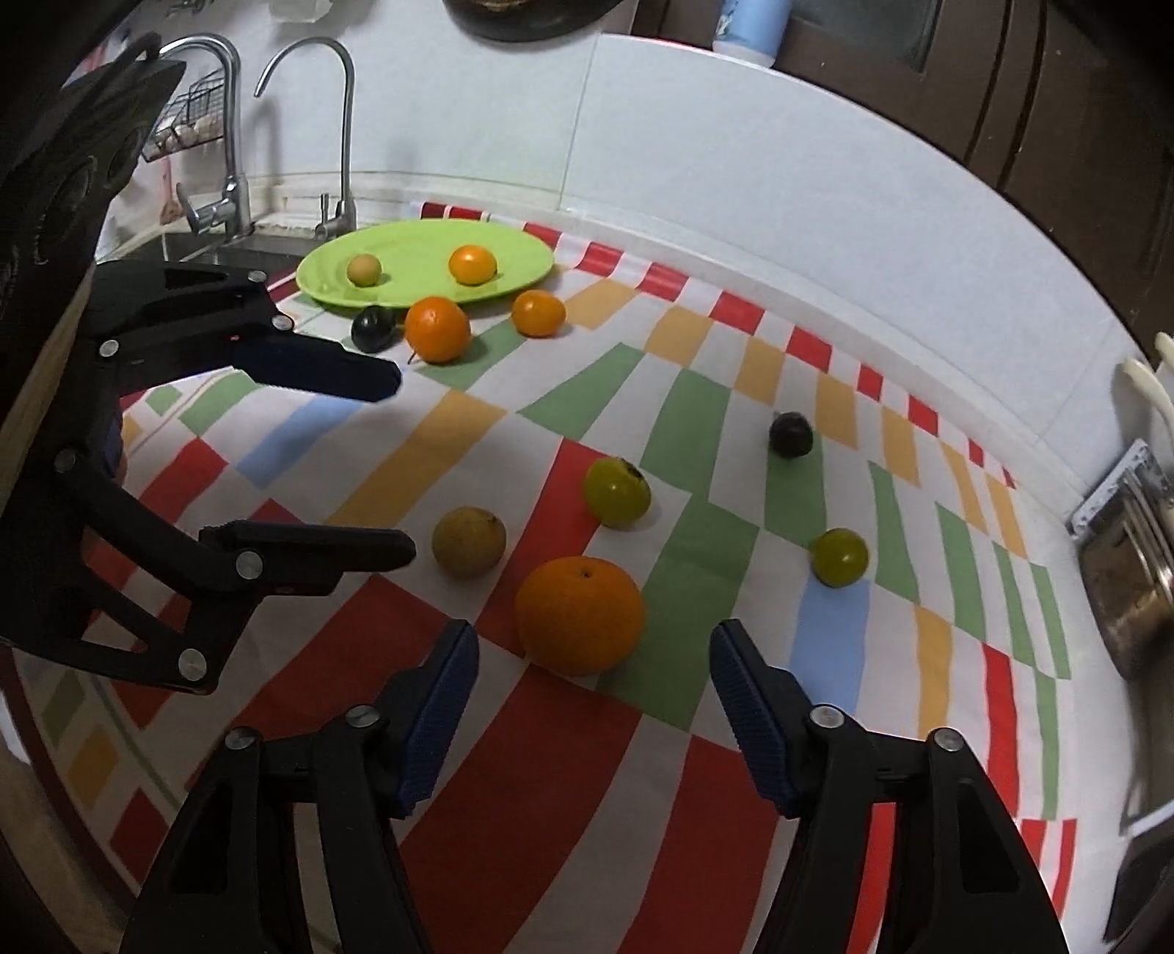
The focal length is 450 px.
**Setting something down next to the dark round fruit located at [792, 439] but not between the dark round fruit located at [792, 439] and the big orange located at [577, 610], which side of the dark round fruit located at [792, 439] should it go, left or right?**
Right

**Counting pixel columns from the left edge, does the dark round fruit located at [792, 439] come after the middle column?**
Yes

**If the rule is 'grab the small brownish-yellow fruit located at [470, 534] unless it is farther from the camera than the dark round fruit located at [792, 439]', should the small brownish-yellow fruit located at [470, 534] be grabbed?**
Yes

